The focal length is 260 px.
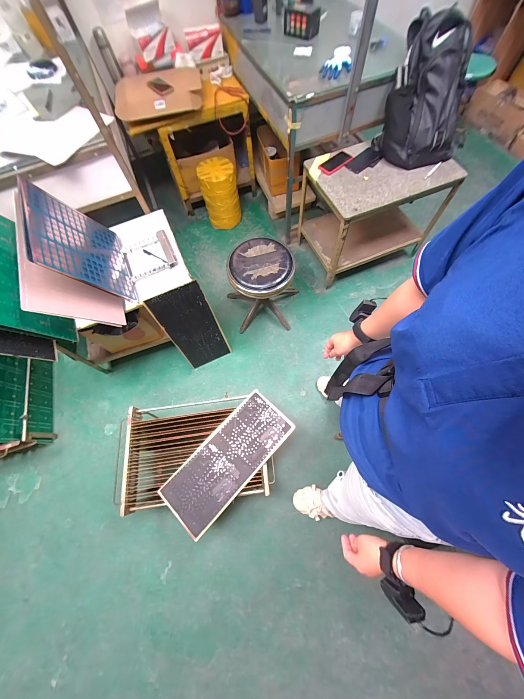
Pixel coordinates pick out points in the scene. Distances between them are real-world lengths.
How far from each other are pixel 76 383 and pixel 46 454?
350 mm

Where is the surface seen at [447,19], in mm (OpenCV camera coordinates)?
(686, -1223, 951)

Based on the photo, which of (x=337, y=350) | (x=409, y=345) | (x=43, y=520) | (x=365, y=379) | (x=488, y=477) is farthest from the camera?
(x=43, y=520)

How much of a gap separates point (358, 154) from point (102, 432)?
1.813 meters

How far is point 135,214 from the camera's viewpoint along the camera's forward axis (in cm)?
110.9

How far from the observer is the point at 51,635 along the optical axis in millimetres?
985

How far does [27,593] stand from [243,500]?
93.2 cm

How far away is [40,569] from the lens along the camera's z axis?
106.5cm

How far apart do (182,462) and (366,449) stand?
83.9cm

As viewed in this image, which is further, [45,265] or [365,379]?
[45,265]

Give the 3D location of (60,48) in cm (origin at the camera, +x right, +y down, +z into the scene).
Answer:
(-54.7, -81.6, 69.5)

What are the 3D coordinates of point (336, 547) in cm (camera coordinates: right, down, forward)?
(30.1, 80.2, 103.9)

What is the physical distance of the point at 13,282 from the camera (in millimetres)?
811

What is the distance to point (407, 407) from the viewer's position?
0.264 metres

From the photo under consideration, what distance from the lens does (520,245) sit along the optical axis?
192mm

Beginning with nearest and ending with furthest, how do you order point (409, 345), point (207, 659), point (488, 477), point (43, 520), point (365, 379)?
point (488, 477) < point (409, 345) < point (365, 379) < point (207, 659) < point (43, 520)

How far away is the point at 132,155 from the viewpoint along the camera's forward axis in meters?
1.676

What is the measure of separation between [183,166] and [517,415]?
1825mm

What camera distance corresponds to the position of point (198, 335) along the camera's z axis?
3.978 feet

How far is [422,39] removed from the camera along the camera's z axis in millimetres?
964

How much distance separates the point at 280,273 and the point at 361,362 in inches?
31.00

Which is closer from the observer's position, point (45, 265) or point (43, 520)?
point (45, 265)

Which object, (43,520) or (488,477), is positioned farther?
(43,520)
